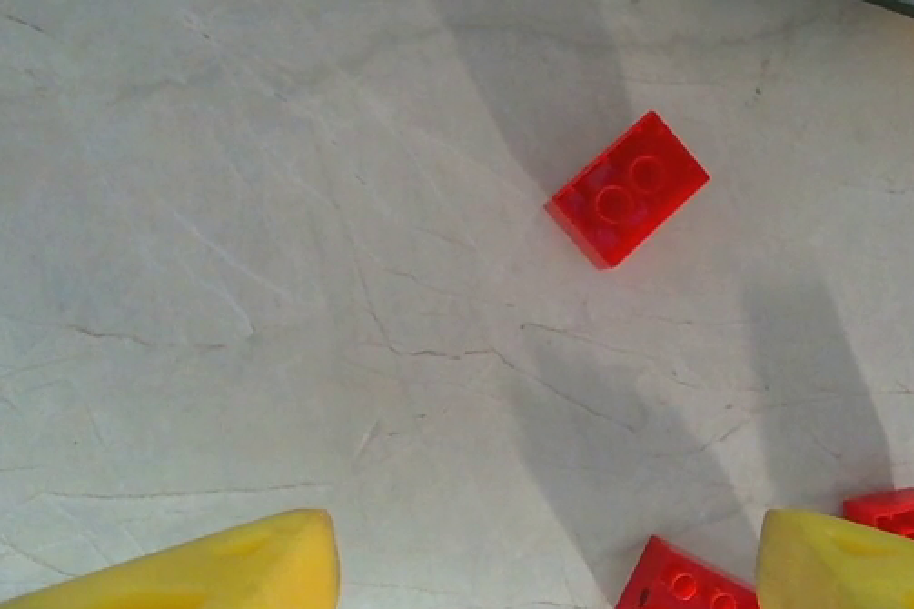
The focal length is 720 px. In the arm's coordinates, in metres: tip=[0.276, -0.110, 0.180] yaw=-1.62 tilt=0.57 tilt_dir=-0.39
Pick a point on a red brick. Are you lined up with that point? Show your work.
Red brick: at (627, 186)
Spot straight below the gripper: (449, 415)
Error right in the image: about 0.058 m
Error up in the image: about 0.078 m
Image right, in the arm's axes = (cos(yaw), sin(yaw)) = (cos(-1.62), sin(-1.62)) = (-0.049, -0.999)
Image up, in the arm's axes = (-sin(yaw), cos(yaw)) = (0.999, -0.049)
Move = error right * image right + error up * image up = 0.058 * (-0.049, -0.999) + 0.078 * (0.999, -0.049) = (0.075, -0.062) m
Target = tip + move = (0.276, -0.110) + (0.075, -0.062) = (0.351, -0.172) m
Distance to move = sqrt(0.075^2 + (-0.062)^2) = 0.097 m
Lined up (within 0.02 m)? 0.097 >= 0.02, so no
